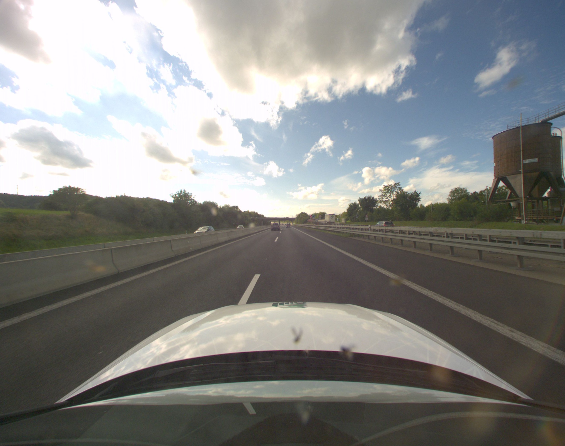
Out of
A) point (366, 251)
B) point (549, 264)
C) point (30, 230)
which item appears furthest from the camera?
point (30, 230)

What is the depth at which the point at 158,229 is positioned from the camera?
42.9 metres

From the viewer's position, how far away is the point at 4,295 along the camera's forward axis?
4.13 metres

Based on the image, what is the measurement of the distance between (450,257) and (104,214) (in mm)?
43088

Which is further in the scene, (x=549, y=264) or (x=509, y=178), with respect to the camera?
(x=509, y=178)

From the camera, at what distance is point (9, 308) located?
4.02m

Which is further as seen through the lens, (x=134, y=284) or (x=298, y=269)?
(x=298, y=269)

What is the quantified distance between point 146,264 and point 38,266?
3.45 metres

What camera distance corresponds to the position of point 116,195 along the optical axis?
40760 mm

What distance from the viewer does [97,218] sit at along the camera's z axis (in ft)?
107

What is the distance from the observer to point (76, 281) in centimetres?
544

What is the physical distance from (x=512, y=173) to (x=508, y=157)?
8.74 feet

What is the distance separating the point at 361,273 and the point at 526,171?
44075 mm

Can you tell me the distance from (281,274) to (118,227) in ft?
123

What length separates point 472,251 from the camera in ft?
34.4

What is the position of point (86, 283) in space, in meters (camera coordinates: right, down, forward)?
(-5.27, 1.62, 5.57)

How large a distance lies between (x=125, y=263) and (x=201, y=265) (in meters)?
2.43

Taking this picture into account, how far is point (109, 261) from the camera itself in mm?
6673

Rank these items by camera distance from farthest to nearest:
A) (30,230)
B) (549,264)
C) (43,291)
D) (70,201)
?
(70,201) > (30,230) > (549,264) > (43,291)

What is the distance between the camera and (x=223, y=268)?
7.39 metres

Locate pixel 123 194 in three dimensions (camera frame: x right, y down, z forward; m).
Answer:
(-31.46, -5.15, 40.68)

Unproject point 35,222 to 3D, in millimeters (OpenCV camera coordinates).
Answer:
(-27263, 33, 23004)

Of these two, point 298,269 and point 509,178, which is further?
point 509,178
